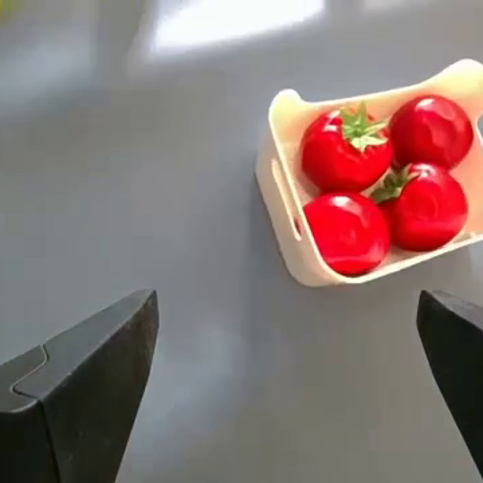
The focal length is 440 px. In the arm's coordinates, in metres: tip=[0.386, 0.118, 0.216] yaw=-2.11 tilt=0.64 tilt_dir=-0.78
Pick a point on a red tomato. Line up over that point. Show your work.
Red tomato: pixel (348, 226)
Where the gripper would land: (220, 343)
Offset right in the image ≈ 0.079 m
Offset up in the image ≈ 0.078 m
Image right, in the arm's axes = (cos(yaw), sin(yaw)) = (cos(-2.11), sin(-2.11)) = (-0.513, -0.858)
Image up, in the arm's axes = (-sin(yaw), cos(yaw)) = (0.858, -0.513)
Move = offset right × image right + offset up × image up = 0.079 × (-0.513, -0.858) + 0.078 × (0.858, -0.513) = (0.026, -0.108) m
Target = tip + move = (0.386, 0.118) + (0.026, -0.108) = (0.412, 0.010) m
Distance to move = √(0.026² + (-0.108)²) = 0.111 m
Lined up before moving (within 0.02 m)? 0.111 ≥ 0.02, so no
